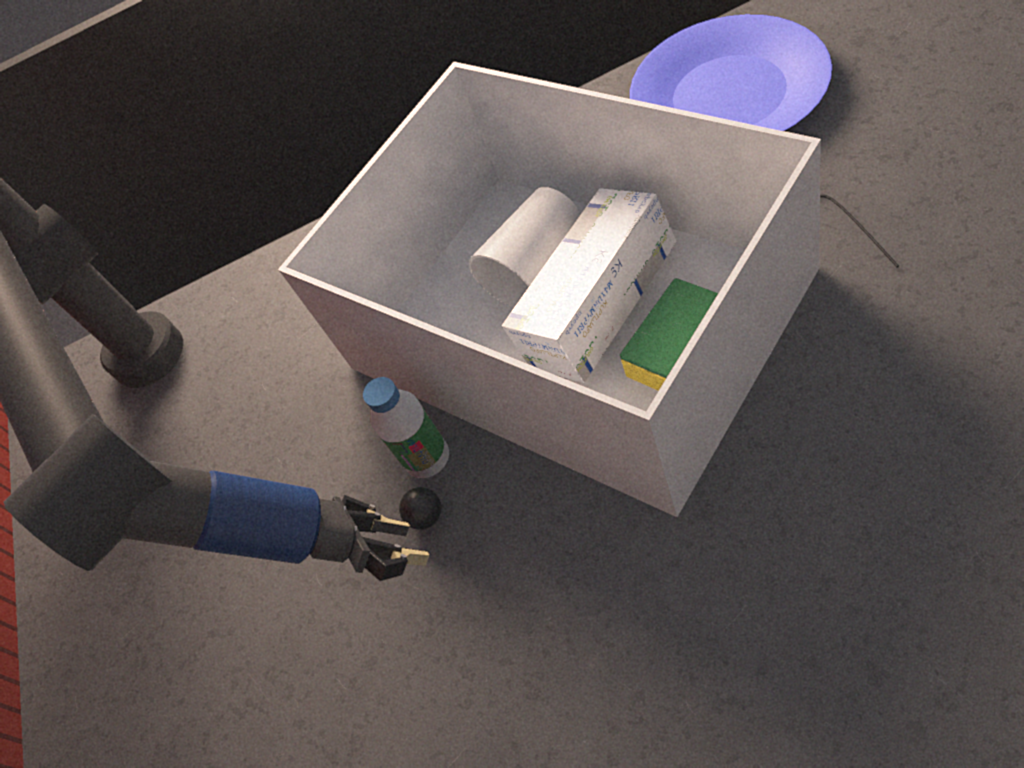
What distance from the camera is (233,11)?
1280mm

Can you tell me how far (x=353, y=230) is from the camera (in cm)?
91.7

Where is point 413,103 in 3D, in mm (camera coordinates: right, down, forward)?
(-162, -462, 1496)

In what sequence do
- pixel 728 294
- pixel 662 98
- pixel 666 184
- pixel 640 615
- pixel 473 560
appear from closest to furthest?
1. pixel 728 294
2. pixel 640 615
3. pixel 473 560
4. pixel 666 184
5. pixel 662 98

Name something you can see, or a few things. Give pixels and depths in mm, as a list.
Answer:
- ball (420,508): 832 mm
- bottle (405,428): 822 mm

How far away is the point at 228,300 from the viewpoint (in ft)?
3.64

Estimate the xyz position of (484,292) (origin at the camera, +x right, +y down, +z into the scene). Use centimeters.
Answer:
(-3.0, -10.1, 99.9)

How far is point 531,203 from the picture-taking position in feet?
3.12

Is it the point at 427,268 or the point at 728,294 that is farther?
the point at 427,268

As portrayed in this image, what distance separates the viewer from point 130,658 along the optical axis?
87.1cm

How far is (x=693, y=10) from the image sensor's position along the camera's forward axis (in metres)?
1.57

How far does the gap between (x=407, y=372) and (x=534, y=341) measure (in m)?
0.13

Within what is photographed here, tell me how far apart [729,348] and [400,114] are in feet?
3.05

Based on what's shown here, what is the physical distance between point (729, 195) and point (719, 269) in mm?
82

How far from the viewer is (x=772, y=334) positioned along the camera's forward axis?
2.778 feet

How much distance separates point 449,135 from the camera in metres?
0.99

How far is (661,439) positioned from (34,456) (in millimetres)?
441

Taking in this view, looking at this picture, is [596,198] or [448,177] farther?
[448,177]
